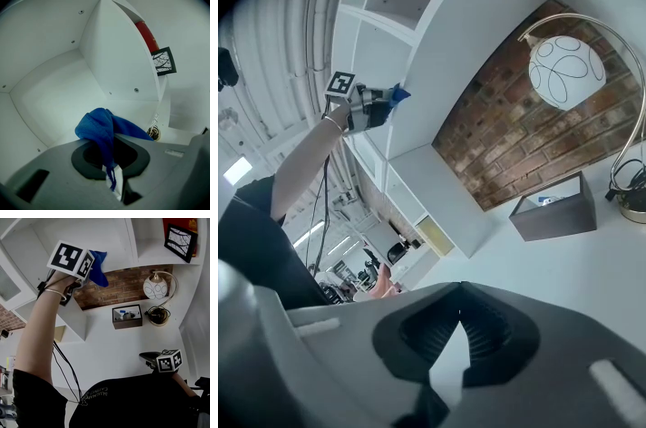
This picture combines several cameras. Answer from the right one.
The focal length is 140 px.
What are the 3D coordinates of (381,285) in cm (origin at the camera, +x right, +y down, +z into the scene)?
(-98.1, 130.5, 239.9)

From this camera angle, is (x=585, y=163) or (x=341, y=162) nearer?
(x=585, y=163)

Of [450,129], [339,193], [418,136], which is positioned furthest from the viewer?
[339,193]

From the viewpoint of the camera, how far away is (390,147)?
459mm

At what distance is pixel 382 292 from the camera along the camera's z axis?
91.63 inches

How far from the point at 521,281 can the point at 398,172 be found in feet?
1.77

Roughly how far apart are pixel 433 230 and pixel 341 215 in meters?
4.23

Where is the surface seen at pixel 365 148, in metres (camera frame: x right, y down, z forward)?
(-0.335, -0.318, 0.635)

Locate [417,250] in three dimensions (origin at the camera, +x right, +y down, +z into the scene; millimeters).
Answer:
(-217, 498, 1906)

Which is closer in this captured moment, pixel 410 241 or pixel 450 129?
pixel 450 129

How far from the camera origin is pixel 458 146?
2.010ft

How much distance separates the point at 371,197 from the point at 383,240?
0.95m

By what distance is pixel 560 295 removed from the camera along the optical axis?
0.15 metres

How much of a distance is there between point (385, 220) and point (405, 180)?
2.75 m

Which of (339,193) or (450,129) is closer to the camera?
(450,129)

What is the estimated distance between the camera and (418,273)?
4.326 feet

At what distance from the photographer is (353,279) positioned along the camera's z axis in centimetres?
458.9

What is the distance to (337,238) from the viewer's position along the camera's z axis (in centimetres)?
422.4

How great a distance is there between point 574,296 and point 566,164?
41.2cm

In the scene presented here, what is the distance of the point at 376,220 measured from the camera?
11.710ft

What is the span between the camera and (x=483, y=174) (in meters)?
0.60

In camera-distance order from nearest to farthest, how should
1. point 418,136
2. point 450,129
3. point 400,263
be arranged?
point 418,136 < point 450,129 < point 400,263

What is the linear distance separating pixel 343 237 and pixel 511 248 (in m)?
5.09
